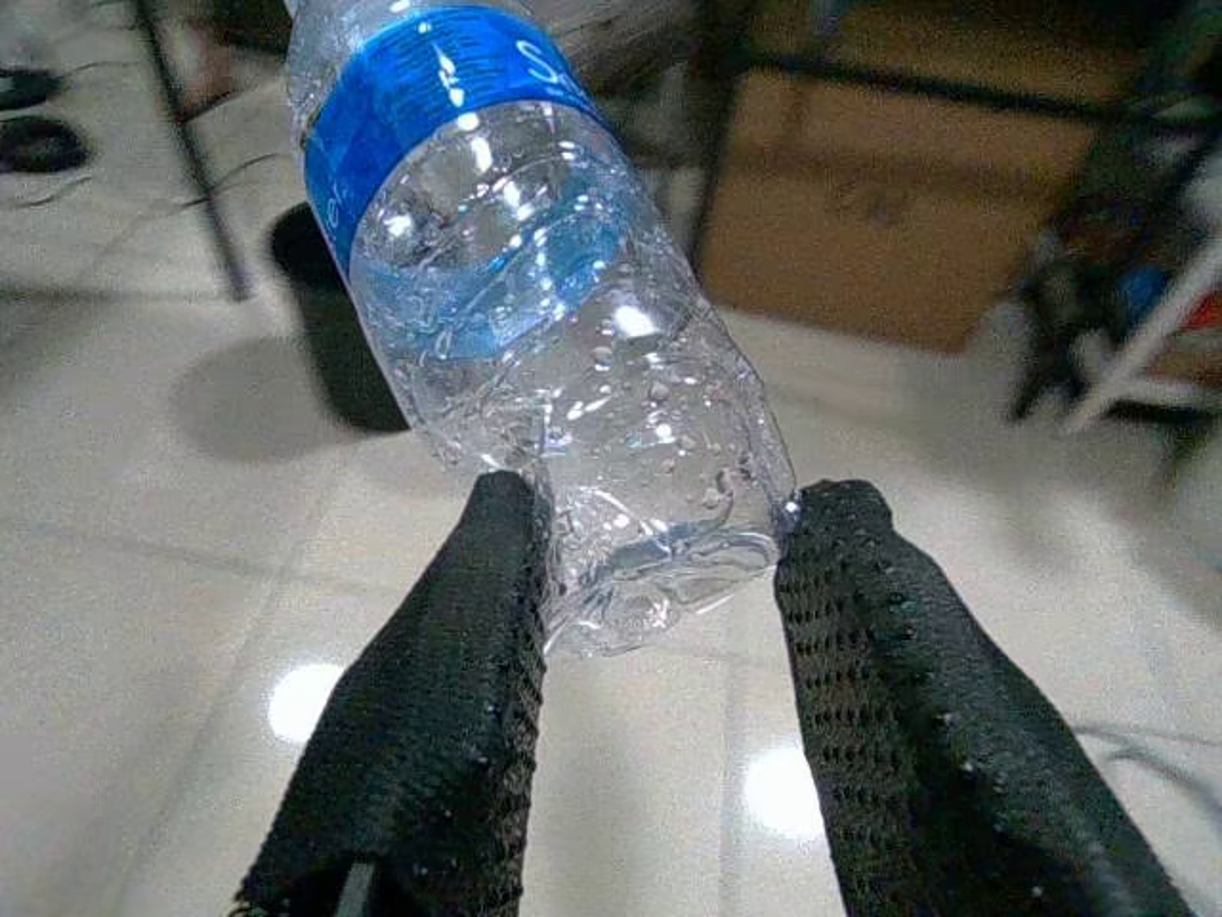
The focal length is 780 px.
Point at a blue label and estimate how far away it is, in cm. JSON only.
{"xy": [447, 62], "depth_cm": 12.0}
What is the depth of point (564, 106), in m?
0.13
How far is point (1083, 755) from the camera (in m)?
0.06
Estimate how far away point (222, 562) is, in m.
0.93
